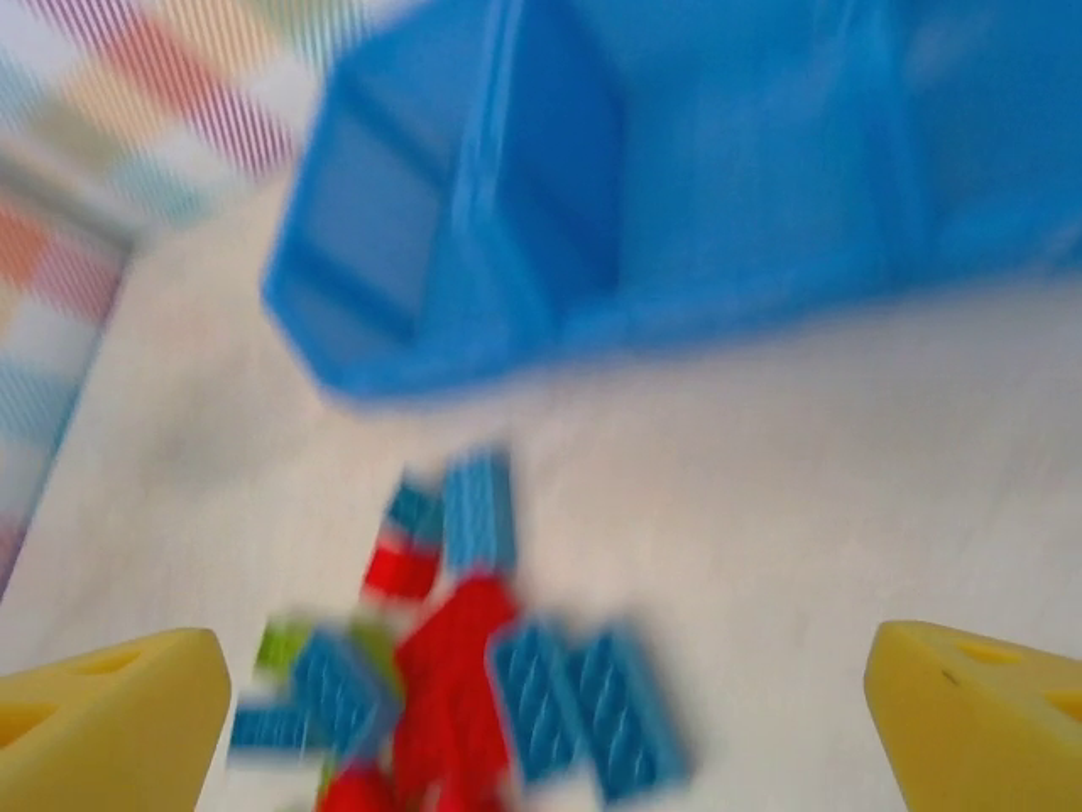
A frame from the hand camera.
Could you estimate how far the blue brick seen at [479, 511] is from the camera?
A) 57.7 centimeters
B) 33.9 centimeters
B
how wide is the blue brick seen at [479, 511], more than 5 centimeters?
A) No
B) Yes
A
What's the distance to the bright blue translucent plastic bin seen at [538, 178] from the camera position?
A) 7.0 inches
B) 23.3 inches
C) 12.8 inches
C
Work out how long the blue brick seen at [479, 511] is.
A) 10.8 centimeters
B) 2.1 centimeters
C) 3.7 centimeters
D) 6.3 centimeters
D
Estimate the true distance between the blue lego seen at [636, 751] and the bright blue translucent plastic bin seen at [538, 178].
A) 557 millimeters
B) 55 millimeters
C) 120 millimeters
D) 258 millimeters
D
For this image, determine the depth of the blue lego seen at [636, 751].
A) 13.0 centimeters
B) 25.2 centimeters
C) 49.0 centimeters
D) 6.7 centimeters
B
